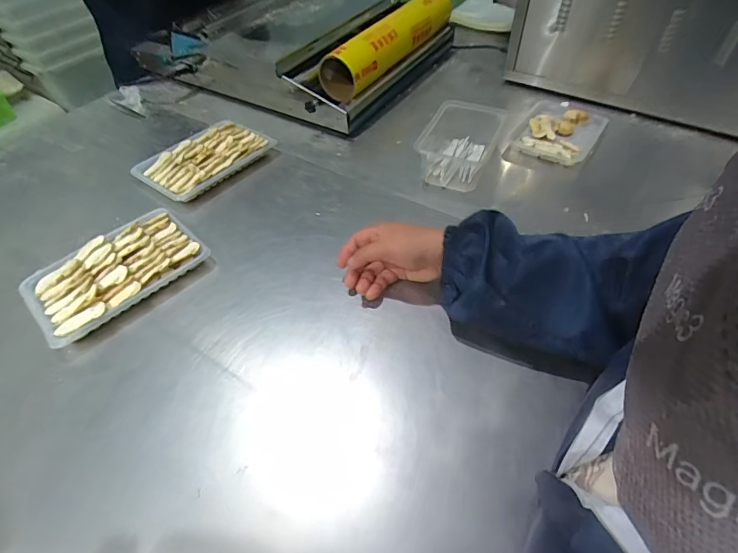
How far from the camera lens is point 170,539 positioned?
14.71 inches

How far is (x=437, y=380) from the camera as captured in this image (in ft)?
1.497

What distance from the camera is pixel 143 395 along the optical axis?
1.537 ft

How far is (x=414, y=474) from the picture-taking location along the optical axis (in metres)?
0.399

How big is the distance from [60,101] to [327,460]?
215.5 centimetres

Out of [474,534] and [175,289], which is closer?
[474,534]

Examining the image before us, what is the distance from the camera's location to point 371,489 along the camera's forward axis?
39.2 cm

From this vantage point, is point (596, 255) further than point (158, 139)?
No

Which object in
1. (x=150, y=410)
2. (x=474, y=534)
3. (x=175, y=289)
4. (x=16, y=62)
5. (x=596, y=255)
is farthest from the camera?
(x=16, y=62)

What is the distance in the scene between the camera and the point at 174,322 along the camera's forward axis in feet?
1.694

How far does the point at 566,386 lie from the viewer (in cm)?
44.5

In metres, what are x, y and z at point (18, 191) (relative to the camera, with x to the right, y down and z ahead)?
(-0.580, -0.140, 0.700)

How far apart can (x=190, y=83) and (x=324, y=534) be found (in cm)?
92.3

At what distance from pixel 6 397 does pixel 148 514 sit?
24.3 cm

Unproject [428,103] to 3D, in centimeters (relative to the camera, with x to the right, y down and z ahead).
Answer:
(13.2, -38.1, 90.8)

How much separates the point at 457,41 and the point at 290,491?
3.383 feet

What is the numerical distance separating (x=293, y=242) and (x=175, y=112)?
1.592 feet

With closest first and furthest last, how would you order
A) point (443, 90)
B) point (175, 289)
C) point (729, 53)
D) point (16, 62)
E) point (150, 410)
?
1. point (150, 410)
2. point (175, 289)
3. point (729, 53)
4. point (443, 90)
5. point (16, 62)

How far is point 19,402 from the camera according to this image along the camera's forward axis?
1.564 ft

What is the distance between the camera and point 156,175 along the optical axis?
682mm

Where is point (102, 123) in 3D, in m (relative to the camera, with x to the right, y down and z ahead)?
(-0.539, -0.312, 0.855)

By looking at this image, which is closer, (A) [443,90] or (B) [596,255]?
(B) [596,255]

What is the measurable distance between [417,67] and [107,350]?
798mm
